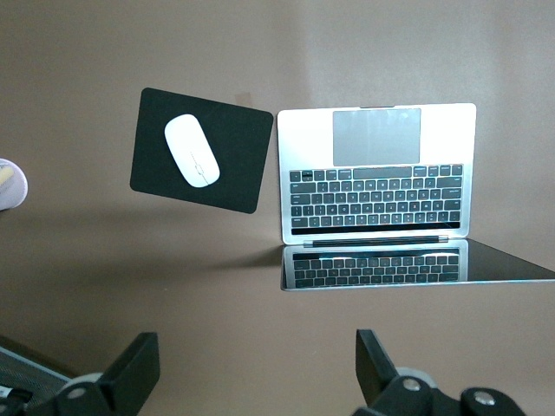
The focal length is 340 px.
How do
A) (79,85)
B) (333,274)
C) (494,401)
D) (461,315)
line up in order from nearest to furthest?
(494,401), (333,274), (79,85), (461,315)

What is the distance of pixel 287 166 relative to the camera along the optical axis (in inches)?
20.66

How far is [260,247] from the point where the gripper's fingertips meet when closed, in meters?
0.390

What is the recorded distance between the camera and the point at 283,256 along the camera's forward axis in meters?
0.526

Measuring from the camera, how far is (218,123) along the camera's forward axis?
0.518m

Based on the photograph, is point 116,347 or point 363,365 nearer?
point 363,365

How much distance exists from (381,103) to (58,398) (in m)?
0.517

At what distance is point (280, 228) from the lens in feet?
1.795

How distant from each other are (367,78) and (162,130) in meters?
0.324

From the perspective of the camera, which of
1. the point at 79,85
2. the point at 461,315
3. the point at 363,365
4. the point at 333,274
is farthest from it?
the point at 461,315

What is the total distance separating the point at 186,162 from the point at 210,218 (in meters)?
0.098

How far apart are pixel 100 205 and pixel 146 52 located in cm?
25.1

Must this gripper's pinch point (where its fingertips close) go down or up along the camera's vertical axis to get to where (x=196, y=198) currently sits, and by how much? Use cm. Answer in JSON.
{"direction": "up", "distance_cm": 8.4}

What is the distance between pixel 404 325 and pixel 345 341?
0.345 feet

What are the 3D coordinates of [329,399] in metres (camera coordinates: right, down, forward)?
(0.088, 0.338, 0.601)

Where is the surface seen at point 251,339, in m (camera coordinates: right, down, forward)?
(-0.051, 0.222, 0.582)

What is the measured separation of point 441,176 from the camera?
52.7 cm

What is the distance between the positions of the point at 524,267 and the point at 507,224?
0.586ft

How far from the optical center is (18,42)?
0.499 m

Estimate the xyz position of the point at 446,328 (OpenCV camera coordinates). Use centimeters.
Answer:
(28.7, 20.1, 57.6)

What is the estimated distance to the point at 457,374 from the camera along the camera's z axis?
0.591 m

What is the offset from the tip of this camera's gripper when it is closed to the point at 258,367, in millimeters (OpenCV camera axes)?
(-27, 214, 427)

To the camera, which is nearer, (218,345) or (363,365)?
(363,365)

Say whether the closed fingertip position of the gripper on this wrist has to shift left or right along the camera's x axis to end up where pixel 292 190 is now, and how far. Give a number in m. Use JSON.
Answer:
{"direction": "right", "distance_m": 0.030}

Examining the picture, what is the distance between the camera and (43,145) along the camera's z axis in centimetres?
52.6

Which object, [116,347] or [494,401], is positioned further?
[116,347]

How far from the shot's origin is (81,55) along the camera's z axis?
50.2cm
